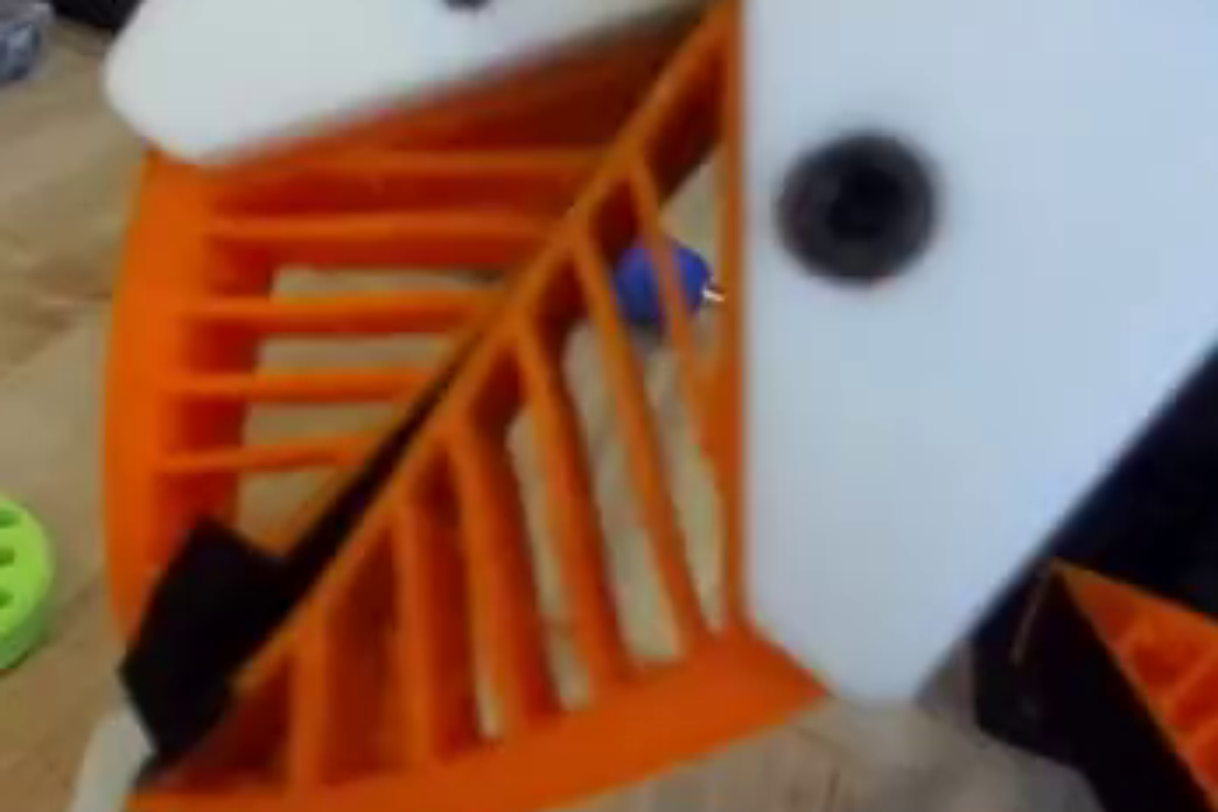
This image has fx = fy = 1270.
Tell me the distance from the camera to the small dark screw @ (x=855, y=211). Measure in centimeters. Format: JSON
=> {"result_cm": 10.3}
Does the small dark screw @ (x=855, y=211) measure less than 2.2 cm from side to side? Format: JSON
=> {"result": true}
